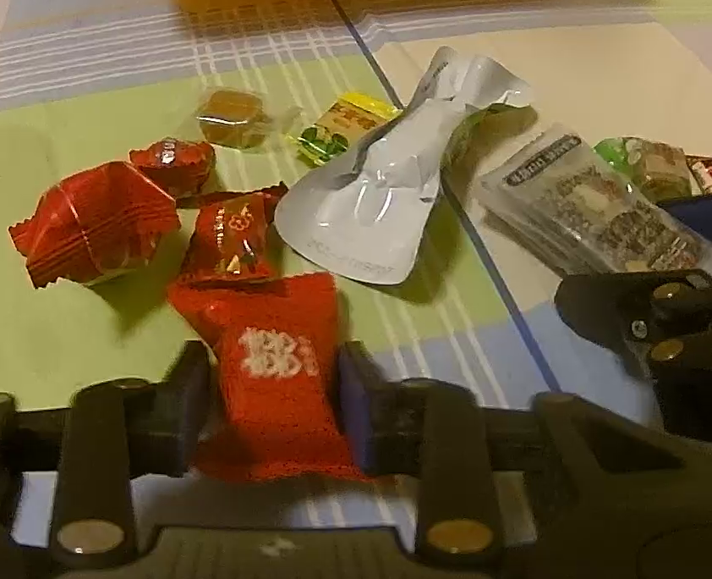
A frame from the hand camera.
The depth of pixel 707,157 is 23.2 cm.
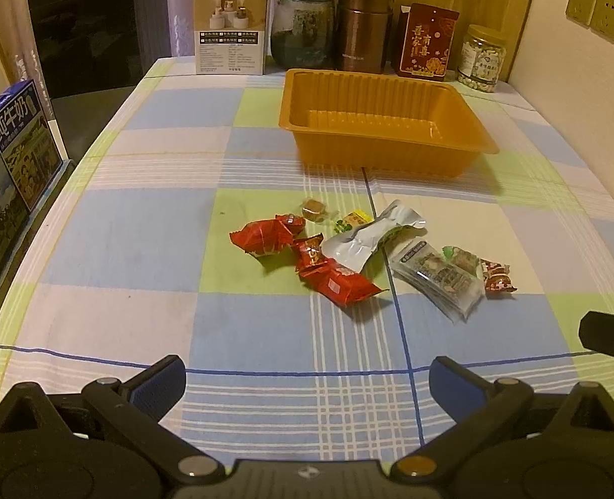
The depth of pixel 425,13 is 60.5 cm.
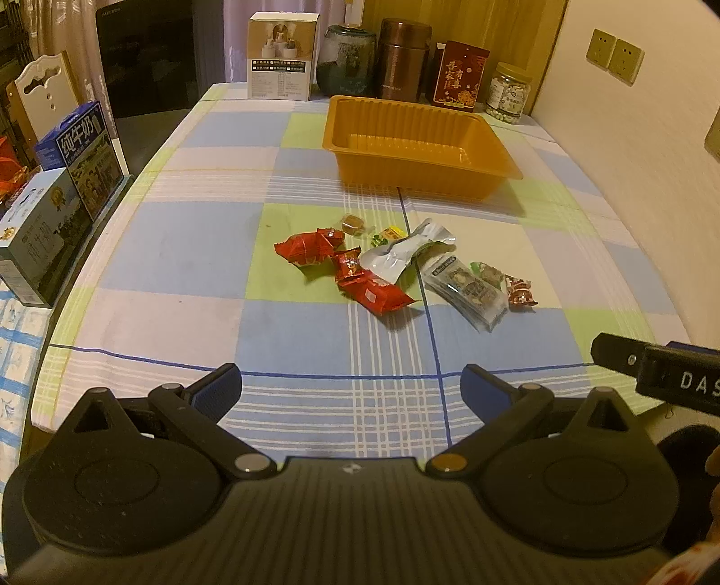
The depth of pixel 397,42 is 56.3 cm.
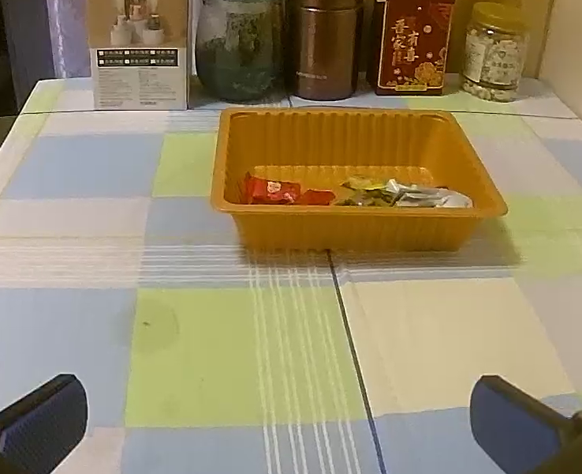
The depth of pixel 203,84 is 83.2 cm.
